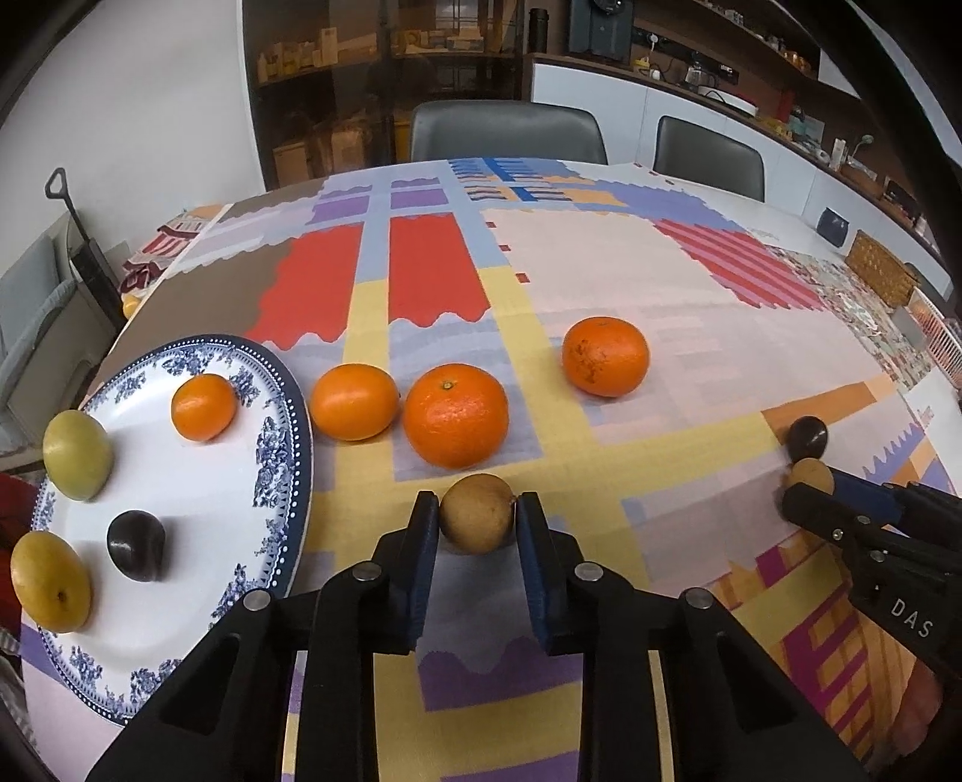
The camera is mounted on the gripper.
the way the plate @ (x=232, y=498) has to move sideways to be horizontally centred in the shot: right.
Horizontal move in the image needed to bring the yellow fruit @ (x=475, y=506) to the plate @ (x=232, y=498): left.
